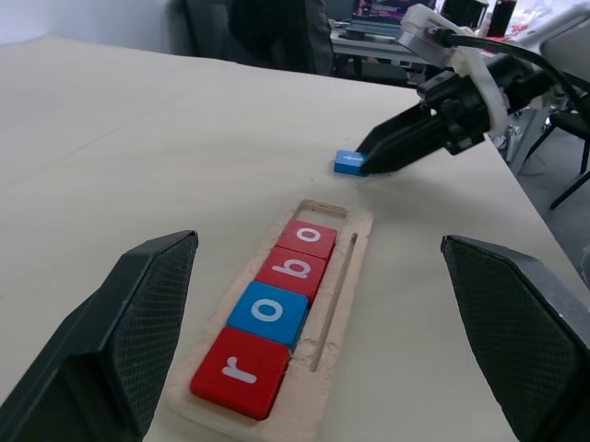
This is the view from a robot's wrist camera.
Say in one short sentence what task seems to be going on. Robot arms seem to be placing letter blocks in a wooden tray to spell a word.
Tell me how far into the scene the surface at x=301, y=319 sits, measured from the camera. 0.162 meters
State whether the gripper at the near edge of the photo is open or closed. Open, with its fingers apart
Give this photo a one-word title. Spelling
